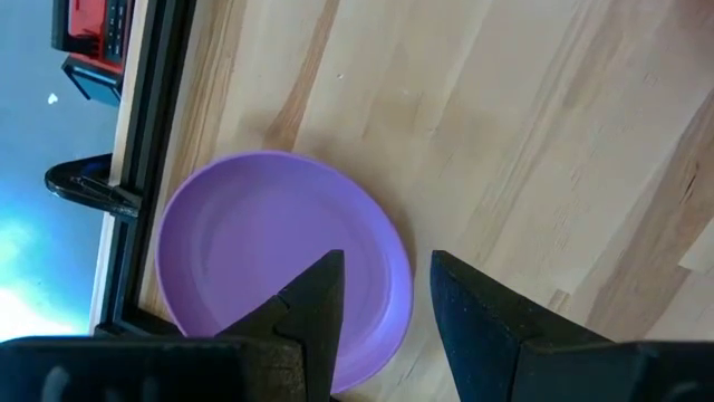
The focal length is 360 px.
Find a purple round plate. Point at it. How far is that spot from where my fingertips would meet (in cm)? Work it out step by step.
Where the fingertips would meet: pixel (392, 267), depth ≈ 11.0 cm
Purple round plate: pixel (266, 208), depth ≈ 27.4 cm
Ahead = object depth - fingertip depth = 27.4 - 11.0 = 16.4 cm
Right of the fingertips ≈ -8.1 cm
Down from the fingertips ≈ -1.6 cm
Total distance = sqrt(ahead^2 + right^2 + down^2) = sqrt(16.4^2 + (-8.1)^2 + (-1.6)^2) = 18.4 cm
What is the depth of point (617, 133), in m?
0.22
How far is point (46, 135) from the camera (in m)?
1.17
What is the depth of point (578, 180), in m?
0.23
